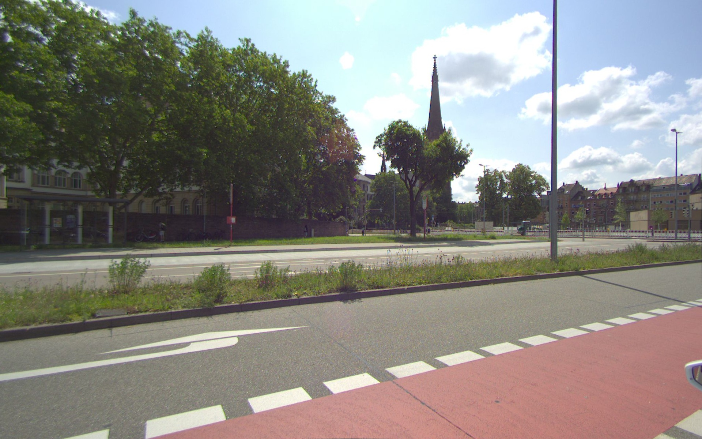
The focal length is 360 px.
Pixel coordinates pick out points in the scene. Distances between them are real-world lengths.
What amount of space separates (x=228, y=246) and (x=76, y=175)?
54535 mm

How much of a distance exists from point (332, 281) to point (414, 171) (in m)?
27.2

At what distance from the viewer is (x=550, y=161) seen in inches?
477

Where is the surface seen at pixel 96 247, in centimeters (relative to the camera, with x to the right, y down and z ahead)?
(-1274, 123, 1782)

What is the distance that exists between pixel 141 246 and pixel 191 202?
33.3m

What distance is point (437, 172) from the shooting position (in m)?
32.8

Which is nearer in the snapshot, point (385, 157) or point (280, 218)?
point (385, 157)

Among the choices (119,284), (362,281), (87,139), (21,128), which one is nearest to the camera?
(119,284)

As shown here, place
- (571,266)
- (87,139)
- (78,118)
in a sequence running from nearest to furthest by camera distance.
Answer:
(571,266) → (78,118) → (87,139)

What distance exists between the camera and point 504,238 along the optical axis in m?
29.2

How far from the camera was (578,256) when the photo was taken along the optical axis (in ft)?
41.9

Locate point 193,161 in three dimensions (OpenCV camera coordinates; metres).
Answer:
(-11.48, -4.16, 25.74)

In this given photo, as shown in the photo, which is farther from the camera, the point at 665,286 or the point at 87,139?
the point at 87,139

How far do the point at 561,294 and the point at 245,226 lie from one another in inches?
1357

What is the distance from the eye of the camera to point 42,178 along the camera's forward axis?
56.5 meters

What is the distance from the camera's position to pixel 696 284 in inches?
349

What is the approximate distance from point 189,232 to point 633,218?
7617 cm

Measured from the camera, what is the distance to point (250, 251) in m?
18.6

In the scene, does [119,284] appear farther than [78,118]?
No

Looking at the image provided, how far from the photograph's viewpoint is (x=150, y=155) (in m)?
27.6

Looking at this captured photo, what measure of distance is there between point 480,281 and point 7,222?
2866 centimetres

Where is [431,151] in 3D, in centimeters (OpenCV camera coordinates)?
(723, -632, 3352)

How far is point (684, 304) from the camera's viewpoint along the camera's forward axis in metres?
6.66
